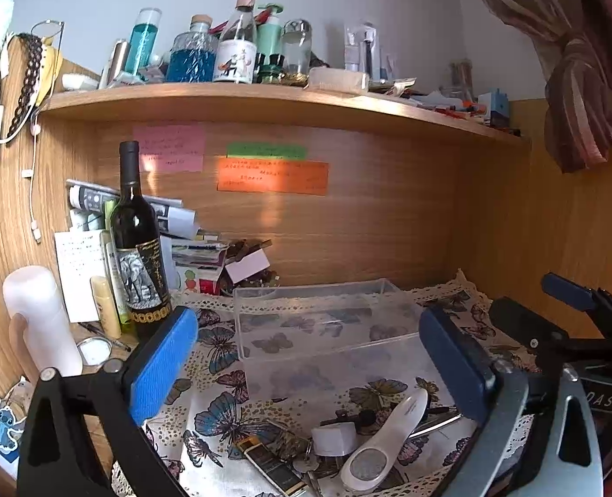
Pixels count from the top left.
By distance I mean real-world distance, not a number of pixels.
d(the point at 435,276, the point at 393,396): 42.3 cm
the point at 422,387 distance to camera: 30.3 cm
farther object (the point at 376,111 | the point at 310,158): the point at 310,158
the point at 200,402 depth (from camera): 25.9 cm
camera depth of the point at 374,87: 30.6 cm
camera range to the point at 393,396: 29.2 cm
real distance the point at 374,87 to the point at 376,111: 6.3 cm
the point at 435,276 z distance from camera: 63.5 cm
